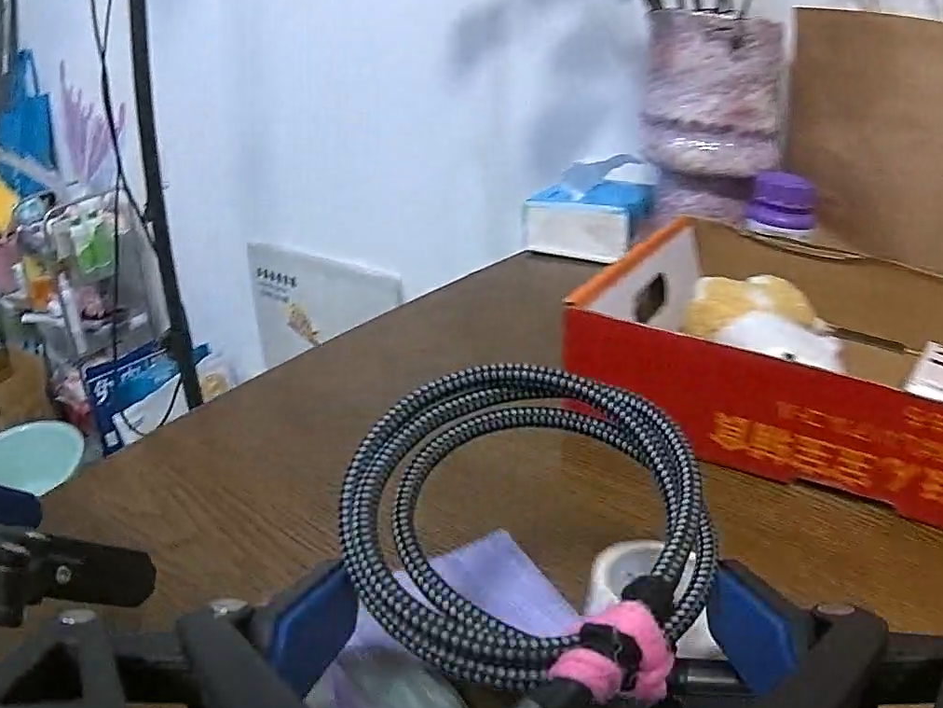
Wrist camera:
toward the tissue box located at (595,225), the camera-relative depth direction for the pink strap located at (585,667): farther
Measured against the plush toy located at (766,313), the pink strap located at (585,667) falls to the left in the image.
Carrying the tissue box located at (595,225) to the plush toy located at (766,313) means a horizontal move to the right in the frame.
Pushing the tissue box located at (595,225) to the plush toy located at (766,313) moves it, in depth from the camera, closer
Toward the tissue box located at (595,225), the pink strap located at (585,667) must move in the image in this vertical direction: up.
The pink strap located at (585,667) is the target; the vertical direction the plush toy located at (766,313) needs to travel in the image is down.
